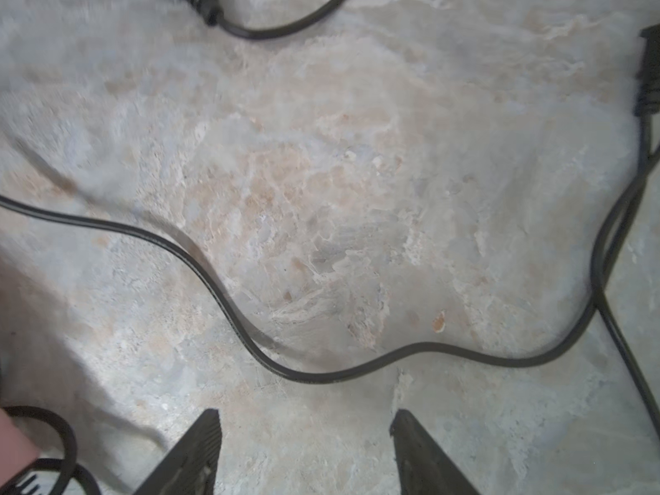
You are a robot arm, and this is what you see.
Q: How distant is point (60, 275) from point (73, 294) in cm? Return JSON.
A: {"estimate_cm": 1.3}
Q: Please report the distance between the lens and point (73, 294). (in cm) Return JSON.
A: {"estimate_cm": 13.8}
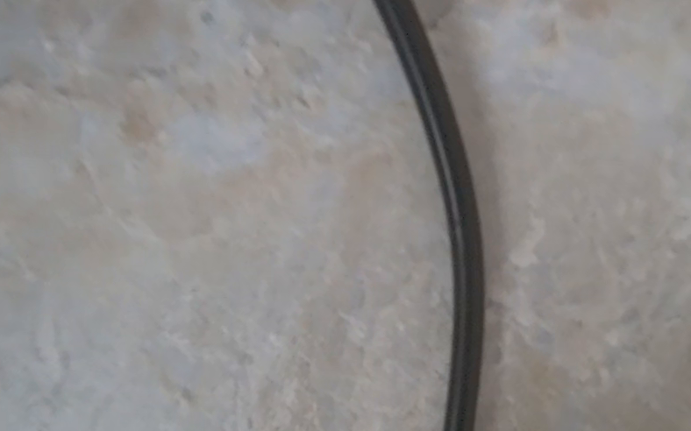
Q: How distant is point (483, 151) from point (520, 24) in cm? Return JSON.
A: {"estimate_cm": 1.8}
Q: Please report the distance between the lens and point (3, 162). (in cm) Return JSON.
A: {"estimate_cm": 10.3}
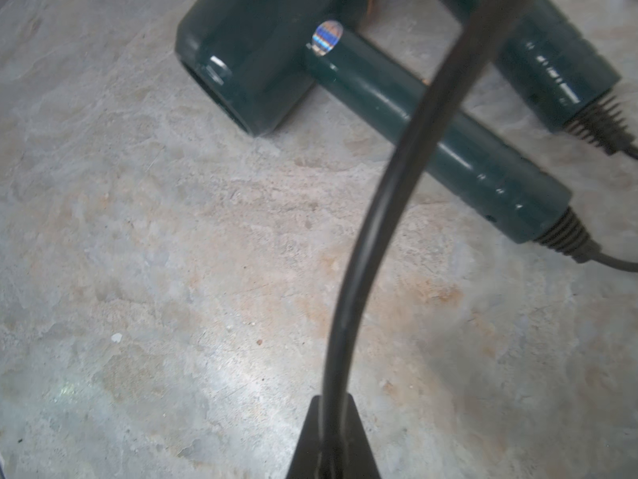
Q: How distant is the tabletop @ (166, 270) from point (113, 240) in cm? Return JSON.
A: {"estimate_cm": 6.2}
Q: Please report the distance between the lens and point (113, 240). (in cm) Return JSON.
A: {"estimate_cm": 23.5}
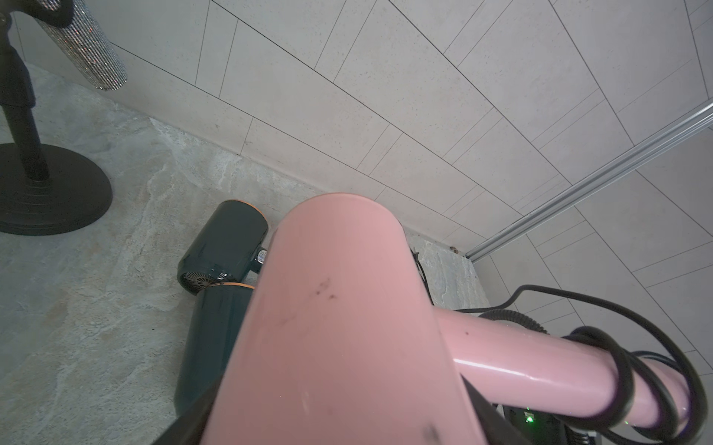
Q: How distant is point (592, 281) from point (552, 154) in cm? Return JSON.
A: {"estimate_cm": 32.2}
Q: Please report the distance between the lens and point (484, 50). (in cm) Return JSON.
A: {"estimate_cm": 41.7}
